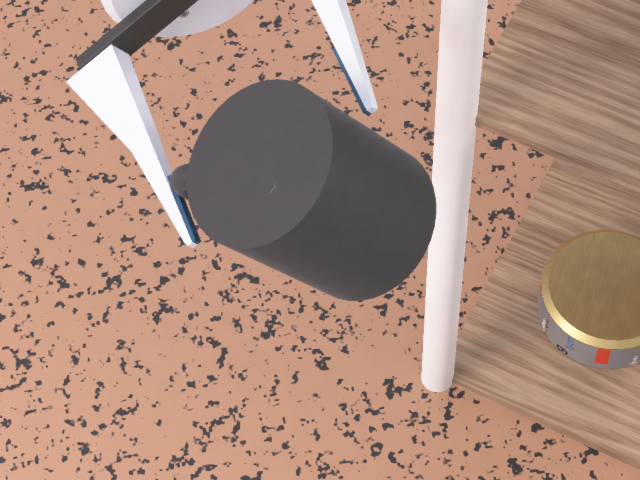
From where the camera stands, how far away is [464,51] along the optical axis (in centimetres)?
71.4

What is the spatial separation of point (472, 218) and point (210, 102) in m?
0.204

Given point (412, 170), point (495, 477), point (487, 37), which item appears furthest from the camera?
point (487, 37)

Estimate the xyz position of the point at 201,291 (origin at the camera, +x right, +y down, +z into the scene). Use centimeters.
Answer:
(-7.7, 3.3, 105.1)

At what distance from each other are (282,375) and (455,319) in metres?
0.138

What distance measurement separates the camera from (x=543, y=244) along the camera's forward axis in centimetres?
105.4

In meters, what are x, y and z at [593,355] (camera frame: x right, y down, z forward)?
(0.167, 0.071, 0.989)

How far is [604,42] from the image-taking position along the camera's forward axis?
31.00 inches

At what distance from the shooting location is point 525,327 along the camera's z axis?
1023mm

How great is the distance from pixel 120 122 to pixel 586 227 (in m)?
0.437

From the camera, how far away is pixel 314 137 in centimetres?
60.5

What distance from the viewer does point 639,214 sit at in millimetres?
1064

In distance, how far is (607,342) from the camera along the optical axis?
3.208 feet

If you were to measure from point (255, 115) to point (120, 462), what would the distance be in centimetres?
42.1

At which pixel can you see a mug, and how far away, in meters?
[309, 191], 0.599 meters

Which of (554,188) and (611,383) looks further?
(554,188)

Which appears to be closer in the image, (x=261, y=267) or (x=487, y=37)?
(x=261, y=267)

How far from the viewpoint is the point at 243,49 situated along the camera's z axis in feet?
3.783
